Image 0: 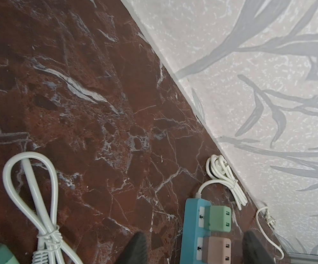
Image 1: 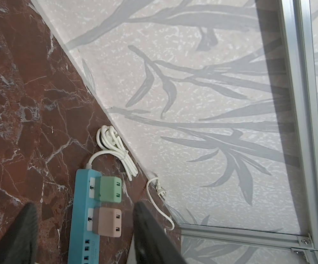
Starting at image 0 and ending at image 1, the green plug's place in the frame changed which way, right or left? Left
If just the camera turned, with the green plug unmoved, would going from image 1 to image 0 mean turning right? No
